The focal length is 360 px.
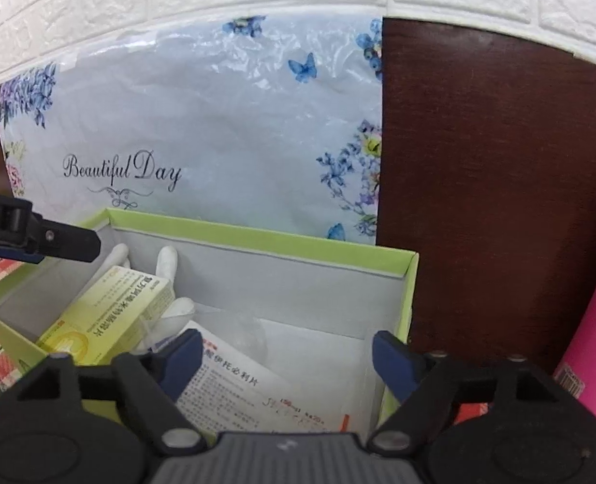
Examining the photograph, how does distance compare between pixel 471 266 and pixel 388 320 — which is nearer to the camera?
pixel 471 266

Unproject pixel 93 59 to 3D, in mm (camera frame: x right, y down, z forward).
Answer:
(-185, -168, 258)

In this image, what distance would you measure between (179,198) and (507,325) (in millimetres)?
281

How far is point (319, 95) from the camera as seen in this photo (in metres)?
0.215

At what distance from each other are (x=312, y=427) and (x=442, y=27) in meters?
0.242

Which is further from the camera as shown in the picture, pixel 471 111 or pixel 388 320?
pixel 388 320

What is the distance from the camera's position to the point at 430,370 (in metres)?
0.084

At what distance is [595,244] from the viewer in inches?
7.27

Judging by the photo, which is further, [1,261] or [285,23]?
[1,261]

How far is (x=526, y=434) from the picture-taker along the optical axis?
0.164 ft

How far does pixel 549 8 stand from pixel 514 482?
10.11 inches

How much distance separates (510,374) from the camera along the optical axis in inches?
2.95

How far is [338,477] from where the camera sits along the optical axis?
4.7cm

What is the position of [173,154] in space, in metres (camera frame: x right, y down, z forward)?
(-0.099, -0.071, 0.271)

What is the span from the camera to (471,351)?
253mm

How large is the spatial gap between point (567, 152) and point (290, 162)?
186mm

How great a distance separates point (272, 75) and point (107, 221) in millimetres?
208

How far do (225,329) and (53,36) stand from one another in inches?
14.82

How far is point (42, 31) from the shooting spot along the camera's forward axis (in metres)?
0.288

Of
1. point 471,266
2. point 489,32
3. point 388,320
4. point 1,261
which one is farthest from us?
point 1,261

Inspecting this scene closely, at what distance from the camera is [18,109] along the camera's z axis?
0.318 metres

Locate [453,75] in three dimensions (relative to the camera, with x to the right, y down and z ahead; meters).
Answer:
(0.093, -0.099, 0.182)

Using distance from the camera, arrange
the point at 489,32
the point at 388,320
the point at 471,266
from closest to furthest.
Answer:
the point at 489,32 < the point at 471,266 < the point at 388,320
